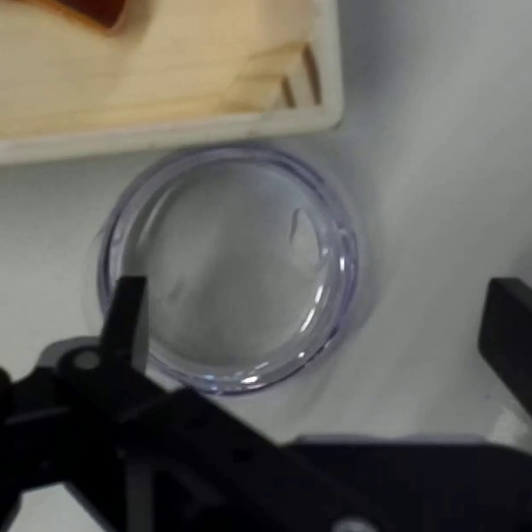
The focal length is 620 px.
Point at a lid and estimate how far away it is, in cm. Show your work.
Pixel: (231, 226)
Opposite edges: (147, 171), (315, 357)
Span in the image = sqrt((315 - 147)^2 + (357 - 171)^2) = 251 px
True span ≈ 8.0 cm
Distance = focal length * true span / span in the image = 620 * 8.0 / 251 = 19.8 cm
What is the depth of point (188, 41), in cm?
17.5
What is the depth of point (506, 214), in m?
0.200
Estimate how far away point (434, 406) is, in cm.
21.1
